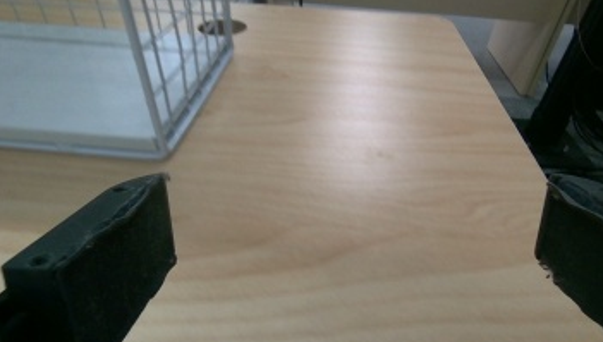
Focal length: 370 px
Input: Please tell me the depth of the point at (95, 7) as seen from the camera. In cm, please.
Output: 45.5cm
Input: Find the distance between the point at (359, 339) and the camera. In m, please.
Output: 0.149m
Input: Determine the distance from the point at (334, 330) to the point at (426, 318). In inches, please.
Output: 1.5in
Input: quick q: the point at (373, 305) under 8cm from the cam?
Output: Nope
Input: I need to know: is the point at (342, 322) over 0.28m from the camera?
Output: Nope
